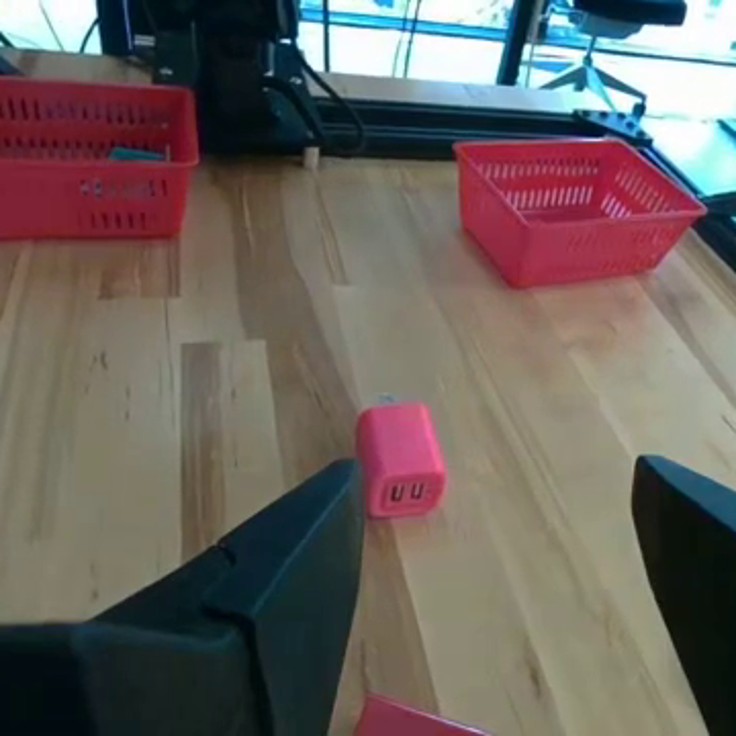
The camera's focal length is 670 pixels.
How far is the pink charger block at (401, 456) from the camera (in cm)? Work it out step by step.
Physical size ≈ 5.0 cm
Endpoints: (393, 404), (410, 515)
Apparent size = sqrt((410 - 393)^2 + (515 - 404)^2) = 112 px
Distance from the camera = focal length * physical size / apparent size = 670 * 5.0 / 112 = 29.9 cm
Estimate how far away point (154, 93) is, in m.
0.448
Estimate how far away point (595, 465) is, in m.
0.348
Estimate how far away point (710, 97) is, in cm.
340.7
